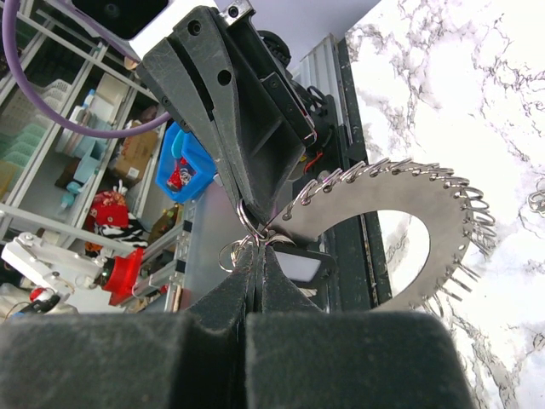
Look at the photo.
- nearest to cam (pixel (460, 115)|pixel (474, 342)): pixel (474, 342)
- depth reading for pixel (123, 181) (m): 2.310
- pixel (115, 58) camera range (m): 2.488
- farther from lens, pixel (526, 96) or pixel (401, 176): pixel (526, 96)
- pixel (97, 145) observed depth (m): 2.280
